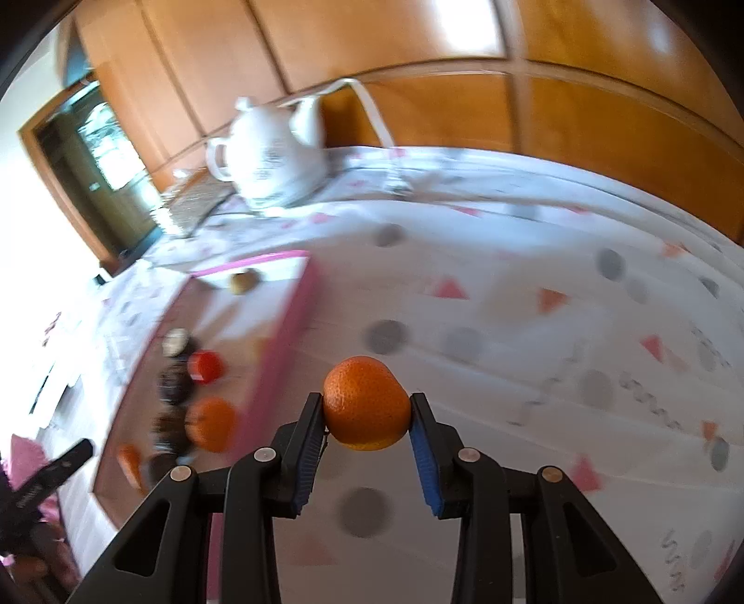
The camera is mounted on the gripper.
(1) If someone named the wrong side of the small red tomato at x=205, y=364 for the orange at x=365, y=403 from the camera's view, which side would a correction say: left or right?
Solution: Right
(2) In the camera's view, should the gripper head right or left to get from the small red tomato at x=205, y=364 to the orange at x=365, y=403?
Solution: Right
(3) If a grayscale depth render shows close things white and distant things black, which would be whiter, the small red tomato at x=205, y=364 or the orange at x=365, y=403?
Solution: The orange
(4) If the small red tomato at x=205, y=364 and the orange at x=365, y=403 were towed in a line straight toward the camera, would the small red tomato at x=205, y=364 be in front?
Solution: No
